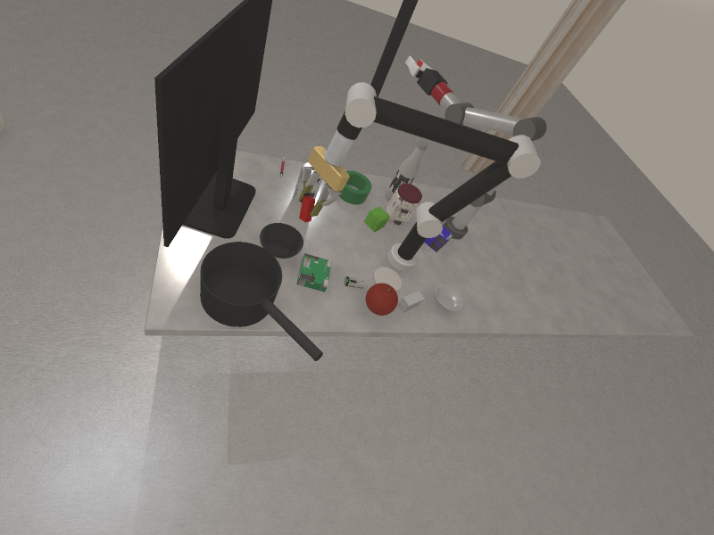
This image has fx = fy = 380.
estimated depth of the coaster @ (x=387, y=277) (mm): 1079
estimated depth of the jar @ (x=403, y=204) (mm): 1162
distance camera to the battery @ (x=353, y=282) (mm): 1000
